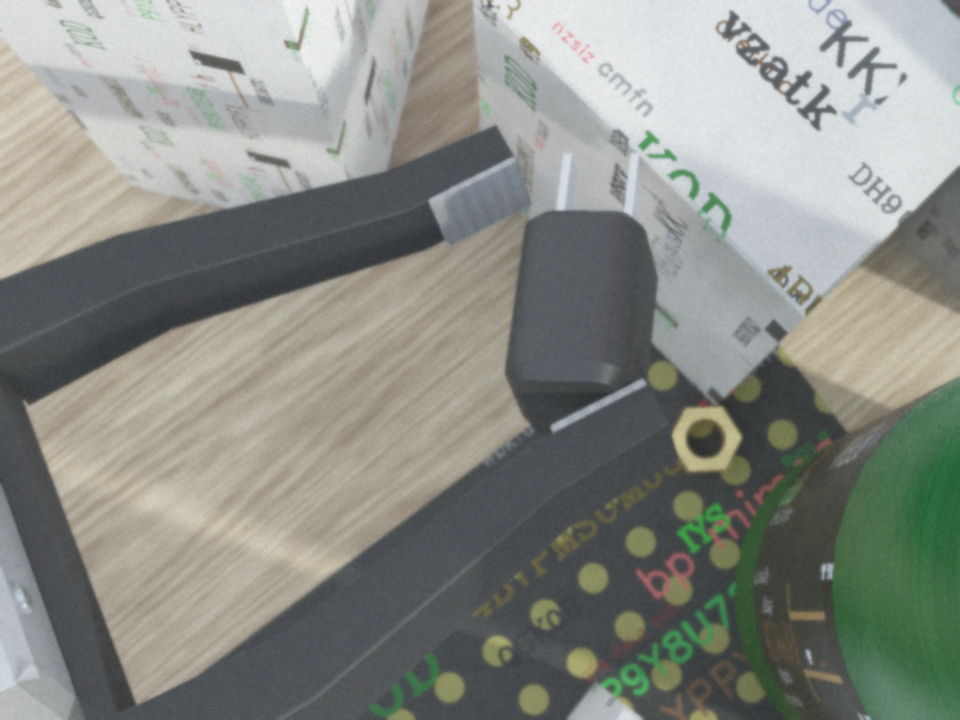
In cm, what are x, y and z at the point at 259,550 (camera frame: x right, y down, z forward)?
(-5.8, 5.0, 51.4)

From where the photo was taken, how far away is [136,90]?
1.340ft

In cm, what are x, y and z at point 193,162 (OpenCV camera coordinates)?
(-6.9, -4.7, 47.2)

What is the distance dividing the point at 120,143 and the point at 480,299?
107mm

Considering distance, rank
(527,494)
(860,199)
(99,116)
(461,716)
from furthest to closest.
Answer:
1. (461,716)
2. (99,116)
3. (860,199)
4. (527,494)

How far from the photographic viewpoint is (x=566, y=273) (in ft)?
1.128

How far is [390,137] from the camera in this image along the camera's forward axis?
1.692 feet

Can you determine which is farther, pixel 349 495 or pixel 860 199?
pixel 349 495

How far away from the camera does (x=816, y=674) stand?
1.296ft

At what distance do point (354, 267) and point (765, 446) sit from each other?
175 mm

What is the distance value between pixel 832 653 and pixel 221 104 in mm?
164

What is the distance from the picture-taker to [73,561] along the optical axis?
35.3 centimetres

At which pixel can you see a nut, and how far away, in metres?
(725, 431), 0.508 metres

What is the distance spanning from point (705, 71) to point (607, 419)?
2.91 inches

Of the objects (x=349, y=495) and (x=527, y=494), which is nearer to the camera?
(x=527, y=494)

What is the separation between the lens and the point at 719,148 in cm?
36.5

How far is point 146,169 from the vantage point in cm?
49.6

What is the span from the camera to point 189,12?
33.8 centimetres
